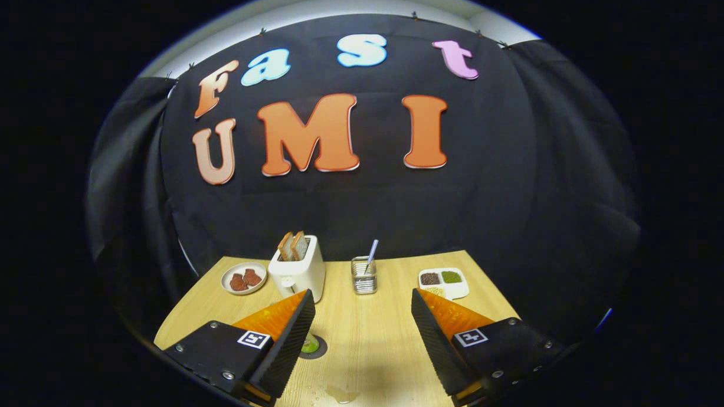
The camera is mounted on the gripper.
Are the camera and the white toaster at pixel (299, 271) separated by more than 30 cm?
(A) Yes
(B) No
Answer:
(A)
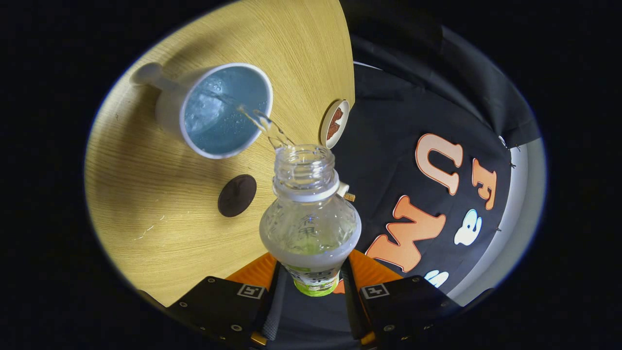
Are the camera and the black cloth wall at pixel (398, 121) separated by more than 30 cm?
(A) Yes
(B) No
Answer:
(A)
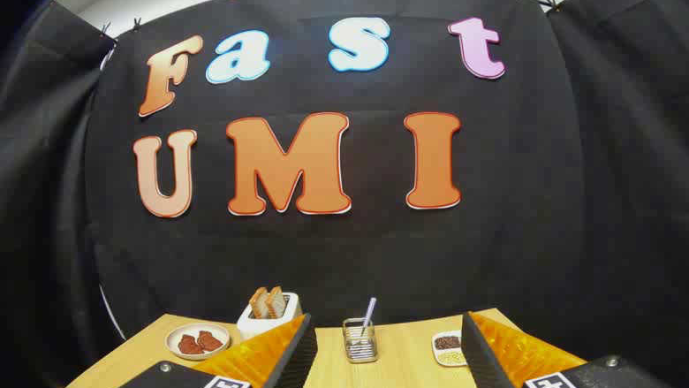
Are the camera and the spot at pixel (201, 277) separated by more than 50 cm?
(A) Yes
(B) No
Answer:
(A)
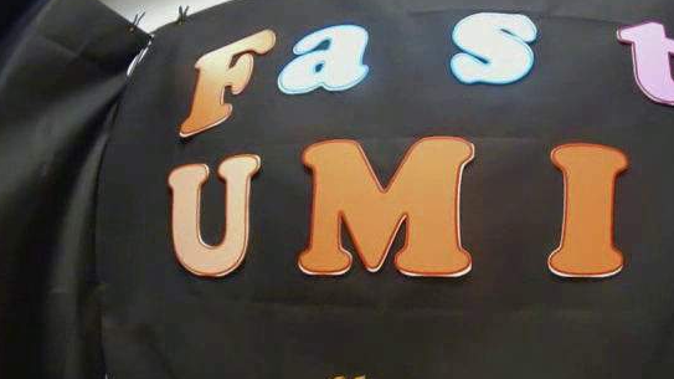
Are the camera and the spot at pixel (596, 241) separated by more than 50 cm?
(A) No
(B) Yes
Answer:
(B)
